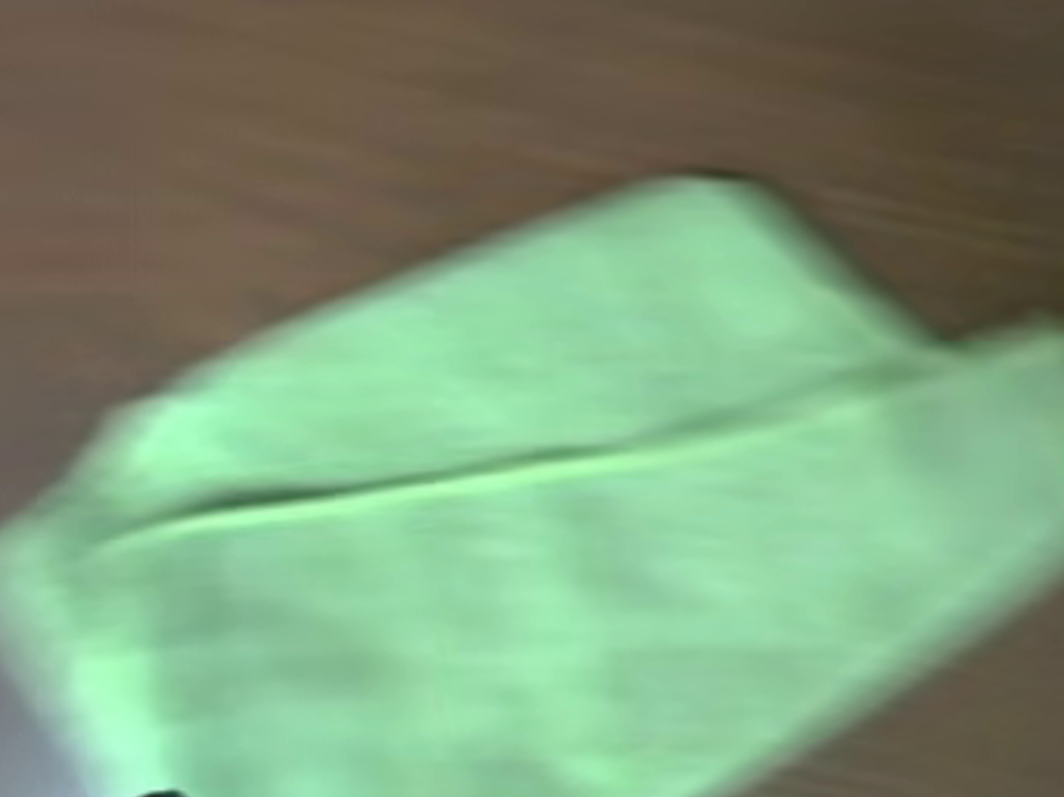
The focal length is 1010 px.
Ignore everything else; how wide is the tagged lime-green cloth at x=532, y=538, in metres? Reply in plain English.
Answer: The true width of the tagged lime-green cloth at x=532, y=538 is 0.176 metres.
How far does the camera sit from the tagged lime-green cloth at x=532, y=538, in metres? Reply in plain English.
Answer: The tagged lime-green cloth at x=532, y=538 appears at a camera distance of 0.294 metres.
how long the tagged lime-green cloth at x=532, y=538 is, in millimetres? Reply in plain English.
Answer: In real life, the tagged lime-green cloth at x=532, y=538 is about 272 millimetres long.
